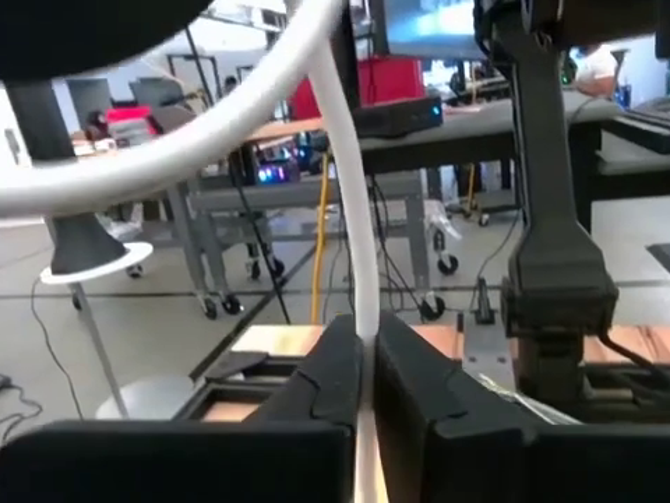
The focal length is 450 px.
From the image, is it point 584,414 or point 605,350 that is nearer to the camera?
point 584,414

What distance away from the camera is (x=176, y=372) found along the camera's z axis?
2052 mm

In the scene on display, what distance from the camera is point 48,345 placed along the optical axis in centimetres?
251.5

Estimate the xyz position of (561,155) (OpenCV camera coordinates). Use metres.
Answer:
(0.192, -0.081, 0.387)

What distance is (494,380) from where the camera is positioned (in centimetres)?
44.9

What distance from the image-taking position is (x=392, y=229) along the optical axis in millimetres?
2132

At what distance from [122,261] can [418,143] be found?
1.240 metres

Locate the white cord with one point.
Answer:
(356, 238)

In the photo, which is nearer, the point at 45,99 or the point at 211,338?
the point at 45,99

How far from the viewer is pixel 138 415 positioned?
1.743 m

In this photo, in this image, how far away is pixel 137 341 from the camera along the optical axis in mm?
2419

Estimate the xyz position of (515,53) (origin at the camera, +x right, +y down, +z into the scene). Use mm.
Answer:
(150, -164, 379)

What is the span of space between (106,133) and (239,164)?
35.54 inches

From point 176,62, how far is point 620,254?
412.9cm

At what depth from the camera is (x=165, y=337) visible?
240.4cm

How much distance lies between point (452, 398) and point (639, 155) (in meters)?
0.777

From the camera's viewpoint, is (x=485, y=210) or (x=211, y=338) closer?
(x=211, y=338)

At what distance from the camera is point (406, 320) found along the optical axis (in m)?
2.104
